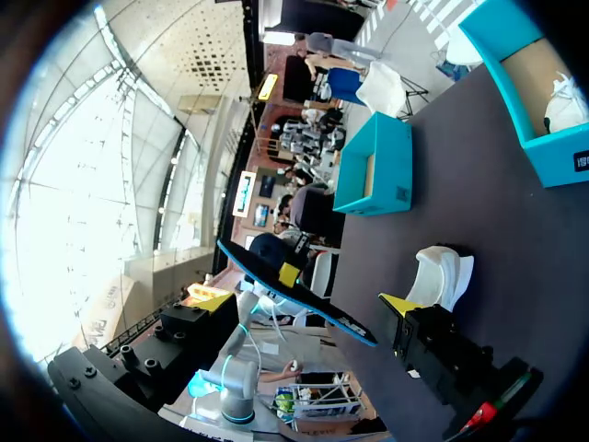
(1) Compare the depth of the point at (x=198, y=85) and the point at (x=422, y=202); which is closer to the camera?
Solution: Of the point at (x=198, y=85) and the point at (x=422, y=202), the camera is closer to the point at (x=422, y=202).
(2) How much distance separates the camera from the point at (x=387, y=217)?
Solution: The point at (x=387, y=217) has a depth from the camera of 2.1 feet.
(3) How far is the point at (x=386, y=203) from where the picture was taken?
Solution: The point at (x=386, y=203) is at a depth of 1.7 feet.
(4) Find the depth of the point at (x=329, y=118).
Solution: The point at (x=329, y=118) has a depth from the camera of 14.2 feet.
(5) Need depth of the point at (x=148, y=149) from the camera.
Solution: The range from the camera to the point at (x=148, y=149) is 12.1 feet.
